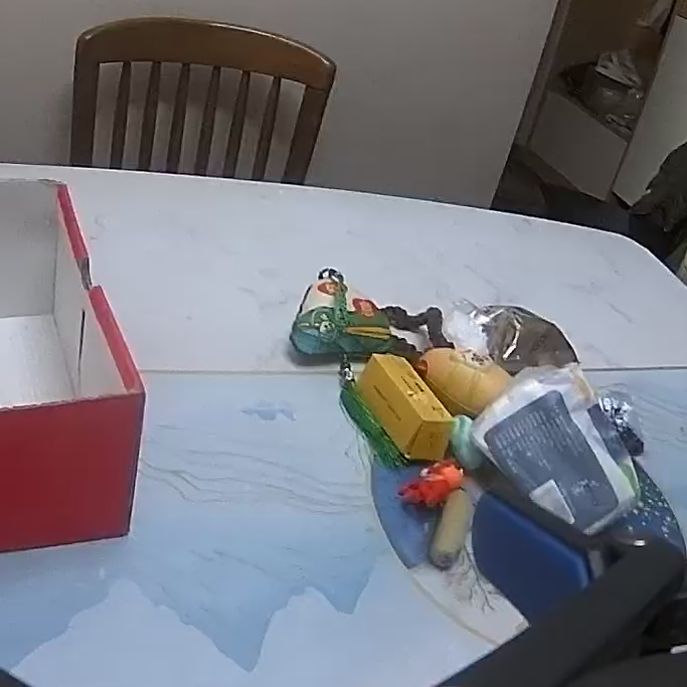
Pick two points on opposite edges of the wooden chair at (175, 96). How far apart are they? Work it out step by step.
Actual size ≈ 43.7 cm
Opposite edges: (74, 87), (326, 110)
Apparent size = √((326 − 74)² + (110 − 87)²) = 253 px
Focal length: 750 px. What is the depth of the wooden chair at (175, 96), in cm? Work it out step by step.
Depth = focal length × actual size / apparent size = 750 × 43.7 / 253 = 129.5 cm
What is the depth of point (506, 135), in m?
1.582
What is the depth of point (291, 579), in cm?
38.8
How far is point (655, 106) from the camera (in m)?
2.458
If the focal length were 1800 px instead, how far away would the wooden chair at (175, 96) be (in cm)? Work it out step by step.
Depth = focal length × actual size / apparent size = 1800 × 43.7 / 253 = 310.9 cm
